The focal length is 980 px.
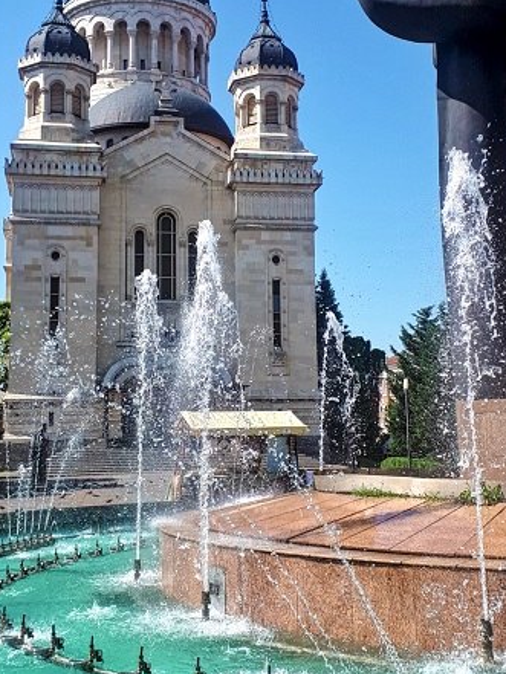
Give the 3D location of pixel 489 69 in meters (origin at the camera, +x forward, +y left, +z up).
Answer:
(9.88, -2.42, 2.72)

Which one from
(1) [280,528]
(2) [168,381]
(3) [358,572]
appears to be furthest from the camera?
(2) [168,381]

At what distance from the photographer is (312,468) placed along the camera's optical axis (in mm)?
32509

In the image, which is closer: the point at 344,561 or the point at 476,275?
the point at 344,561

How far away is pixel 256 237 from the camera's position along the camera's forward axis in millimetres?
40655

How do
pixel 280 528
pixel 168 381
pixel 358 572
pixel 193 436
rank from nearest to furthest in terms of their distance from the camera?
pixel 358 572 < pixel 280 528 < pixel 193 436 < pixel 168 381

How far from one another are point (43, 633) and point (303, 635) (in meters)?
2.66

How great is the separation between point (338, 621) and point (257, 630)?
0.84 m

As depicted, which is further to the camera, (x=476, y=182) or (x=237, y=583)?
(x=476, y=182)

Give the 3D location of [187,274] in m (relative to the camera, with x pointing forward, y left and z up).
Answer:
(40.55, 2.72, 2.60)

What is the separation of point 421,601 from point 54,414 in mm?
31379

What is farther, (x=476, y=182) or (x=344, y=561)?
(x=476, y=182)

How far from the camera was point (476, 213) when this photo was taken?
9795 millimetres

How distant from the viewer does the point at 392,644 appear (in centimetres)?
679

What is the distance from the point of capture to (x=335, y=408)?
144 feet

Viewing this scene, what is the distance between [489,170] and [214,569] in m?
4.74

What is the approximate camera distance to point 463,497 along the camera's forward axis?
28.3 feet

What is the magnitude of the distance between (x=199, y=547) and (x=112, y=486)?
63.4 ft

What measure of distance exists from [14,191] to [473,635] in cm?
3434

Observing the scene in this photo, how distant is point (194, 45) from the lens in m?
50.1

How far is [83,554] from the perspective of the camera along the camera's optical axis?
14419mm

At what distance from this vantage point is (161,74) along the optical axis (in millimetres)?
48228

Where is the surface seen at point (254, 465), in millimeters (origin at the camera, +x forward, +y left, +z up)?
(25351, -37, -3248)
